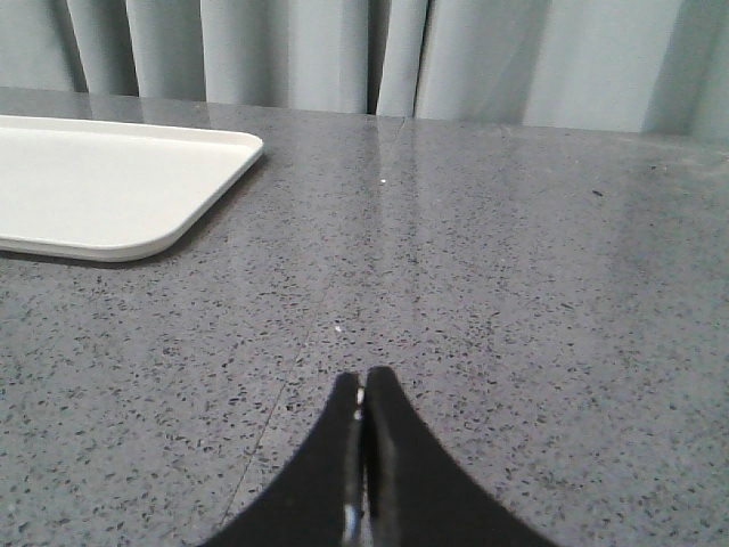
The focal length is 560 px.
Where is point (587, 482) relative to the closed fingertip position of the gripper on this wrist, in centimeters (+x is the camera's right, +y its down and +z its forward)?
(7.3, 4.3, 7.3)

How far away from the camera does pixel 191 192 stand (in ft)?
1.313

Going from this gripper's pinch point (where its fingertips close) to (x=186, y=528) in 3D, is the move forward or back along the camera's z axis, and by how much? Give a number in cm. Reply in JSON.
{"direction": "forward", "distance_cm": 5.5}

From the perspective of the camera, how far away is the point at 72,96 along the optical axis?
646mm

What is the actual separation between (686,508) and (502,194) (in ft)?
0.883

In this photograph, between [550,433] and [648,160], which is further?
[648,160]

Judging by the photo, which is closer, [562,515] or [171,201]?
[562,515]

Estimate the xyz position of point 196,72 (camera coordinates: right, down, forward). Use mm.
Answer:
(-191, -219, 657)

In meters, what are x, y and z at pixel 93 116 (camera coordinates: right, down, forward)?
(-0.271, -0.146, 0.574)

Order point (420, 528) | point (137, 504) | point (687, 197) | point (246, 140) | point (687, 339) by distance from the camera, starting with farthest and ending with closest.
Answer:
point (246, 140) > point (687, 197) > point (687, 339) > point (137, 504) > point (420, 528)

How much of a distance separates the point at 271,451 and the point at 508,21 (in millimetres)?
520

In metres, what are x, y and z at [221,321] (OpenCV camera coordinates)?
(-0.066, 0.029, 0.264)

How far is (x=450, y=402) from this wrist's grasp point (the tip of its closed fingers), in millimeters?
112

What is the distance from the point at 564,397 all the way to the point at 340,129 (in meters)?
0.395

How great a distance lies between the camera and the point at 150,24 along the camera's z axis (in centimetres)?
62.8

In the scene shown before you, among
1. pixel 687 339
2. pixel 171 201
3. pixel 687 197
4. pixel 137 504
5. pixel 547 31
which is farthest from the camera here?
pixel 547 31

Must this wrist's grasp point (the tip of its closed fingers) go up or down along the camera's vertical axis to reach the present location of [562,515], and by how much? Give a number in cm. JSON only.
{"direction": "down", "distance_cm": 4.9}

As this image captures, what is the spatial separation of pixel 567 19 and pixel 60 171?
0.484 meters

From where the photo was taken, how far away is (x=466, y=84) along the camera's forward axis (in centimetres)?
59.5

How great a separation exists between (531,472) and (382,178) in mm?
288

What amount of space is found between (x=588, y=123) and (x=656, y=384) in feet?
1.391

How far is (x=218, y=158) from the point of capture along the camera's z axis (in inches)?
18.26

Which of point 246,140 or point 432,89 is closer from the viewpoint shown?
point 246,140

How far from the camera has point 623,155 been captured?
507mm

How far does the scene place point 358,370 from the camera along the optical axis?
0.236m

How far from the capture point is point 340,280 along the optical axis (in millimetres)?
301

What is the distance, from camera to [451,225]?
0.368 meters
